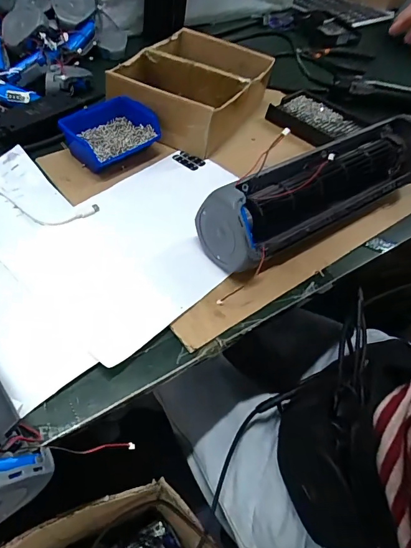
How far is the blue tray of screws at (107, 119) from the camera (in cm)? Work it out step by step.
Edge pixels: (69, 151), (152, 110)
Real size ~ 12.1 cm
Size in the image = sqrt((152 - 69)**2 + (151 - 110)**2) = 93 px
Focal length ~ 380 px
Distance from the camera = focal length * real size / size in the image = 380 * 12.1 / 93 = 49.4 cm
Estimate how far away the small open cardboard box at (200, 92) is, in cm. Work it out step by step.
Edge pixels: (109, 69), (248, 118)
Real size ~ 22.3 cm
Size in the image = sqrt((248 - 109)**2 + (118 - 69)**2) = 147 px
Distance from the camera = focal length * real size / size in the image = 380 * 22.3 / 147 = 57.6 cm
